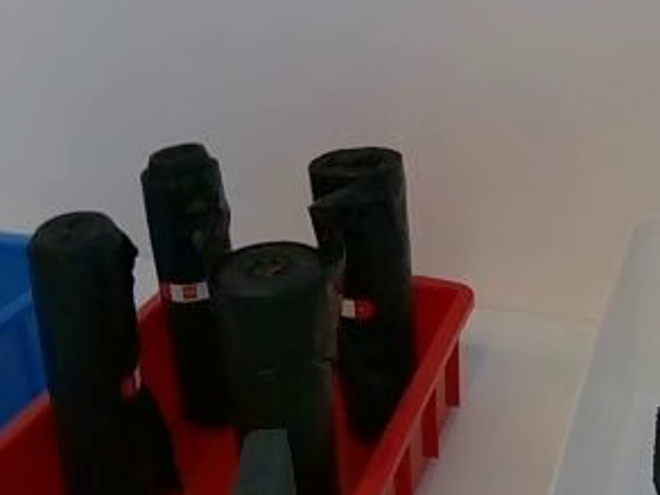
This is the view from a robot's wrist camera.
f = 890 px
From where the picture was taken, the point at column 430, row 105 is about 57 cm away.
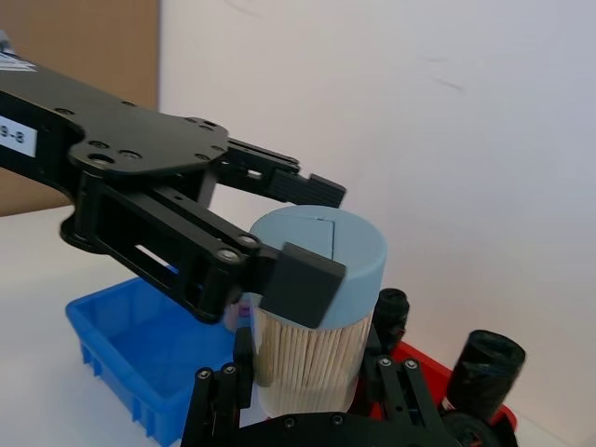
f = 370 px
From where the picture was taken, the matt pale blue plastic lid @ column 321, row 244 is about 11 cm away.
